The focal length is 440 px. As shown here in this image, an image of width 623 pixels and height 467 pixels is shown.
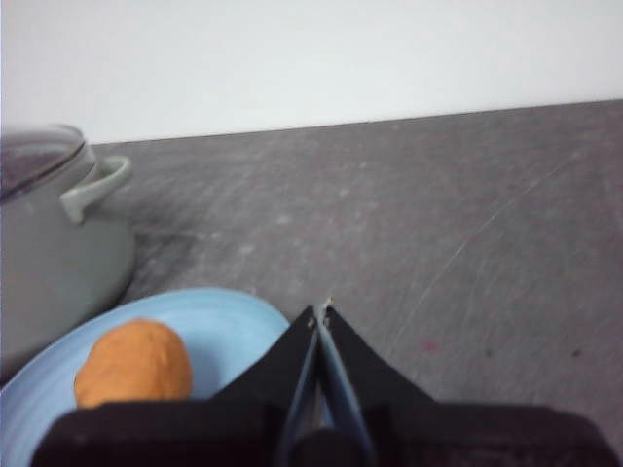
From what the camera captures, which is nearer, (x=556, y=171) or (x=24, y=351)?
(x=24, y=351)

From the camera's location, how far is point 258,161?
0.66 meters

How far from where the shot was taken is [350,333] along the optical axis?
0.11m

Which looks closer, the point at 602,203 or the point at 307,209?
the point at 602,203

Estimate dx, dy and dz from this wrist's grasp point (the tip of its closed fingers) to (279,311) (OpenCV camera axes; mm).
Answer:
(-32, 39, 224)

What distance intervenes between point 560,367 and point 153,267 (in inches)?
14.38

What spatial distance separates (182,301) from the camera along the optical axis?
357 millimetres

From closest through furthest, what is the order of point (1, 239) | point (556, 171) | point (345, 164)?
1. point (1, 239)
2. point (556, 171)
3. point (345, 164)

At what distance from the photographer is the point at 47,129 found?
16.23 inches

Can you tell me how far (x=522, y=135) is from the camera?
0.59 metres

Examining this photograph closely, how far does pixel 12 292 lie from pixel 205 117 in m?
0.57

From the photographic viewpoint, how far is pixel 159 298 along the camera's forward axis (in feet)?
1.17

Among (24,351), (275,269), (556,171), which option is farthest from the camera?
(556,171)

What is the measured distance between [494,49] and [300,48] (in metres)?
0.30

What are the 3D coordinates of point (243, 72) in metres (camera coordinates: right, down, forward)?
(-0.129, -0.273, 0.751)

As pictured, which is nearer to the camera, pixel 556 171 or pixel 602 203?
pixel 602 203

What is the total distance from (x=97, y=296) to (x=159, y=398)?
0.474 ft

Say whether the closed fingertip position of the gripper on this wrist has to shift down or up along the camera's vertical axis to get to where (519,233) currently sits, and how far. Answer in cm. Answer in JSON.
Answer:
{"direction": "up", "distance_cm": 2.4}

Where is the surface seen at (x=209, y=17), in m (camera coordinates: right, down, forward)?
(-0.176, -0.346, 0.708)

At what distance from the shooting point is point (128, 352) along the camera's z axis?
0.832 feet

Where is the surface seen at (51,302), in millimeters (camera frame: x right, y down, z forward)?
(-192, 50, 316)

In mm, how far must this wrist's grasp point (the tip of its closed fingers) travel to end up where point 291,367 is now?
43

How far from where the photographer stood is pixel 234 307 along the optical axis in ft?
1.13

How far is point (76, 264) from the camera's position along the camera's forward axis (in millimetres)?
331

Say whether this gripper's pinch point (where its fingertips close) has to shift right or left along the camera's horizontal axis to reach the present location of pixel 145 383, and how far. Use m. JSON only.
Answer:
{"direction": "left", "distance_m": 0.094}

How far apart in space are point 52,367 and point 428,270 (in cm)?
29.6

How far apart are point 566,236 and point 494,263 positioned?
0.07 m
